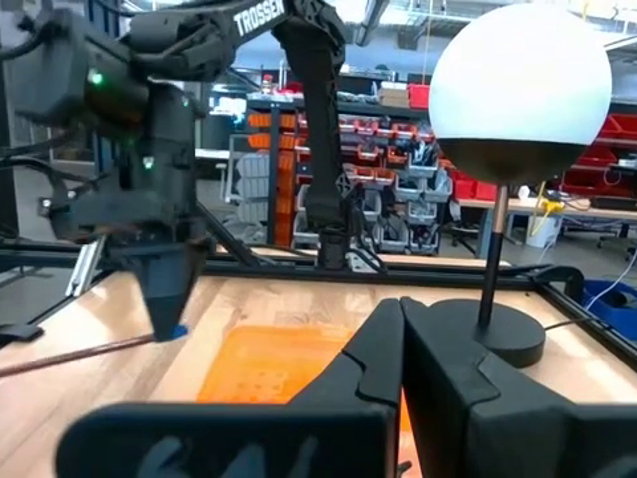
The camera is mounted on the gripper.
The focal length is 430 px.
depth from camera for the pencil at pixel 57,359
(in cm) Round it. 46
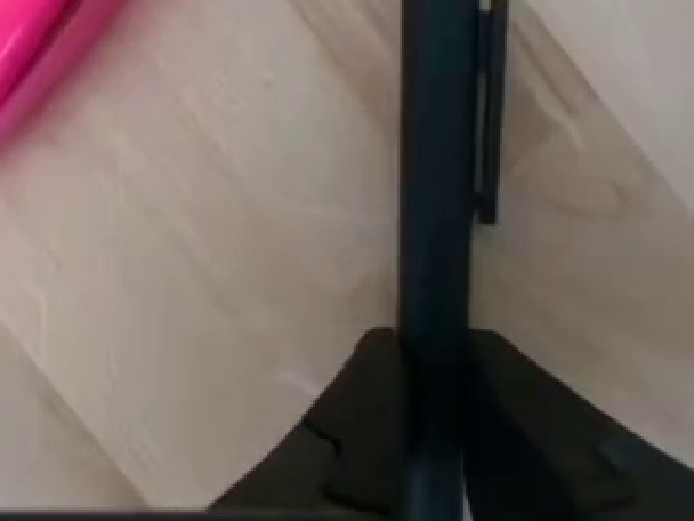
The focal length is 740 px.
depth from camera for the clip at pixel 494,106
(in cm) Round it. 10
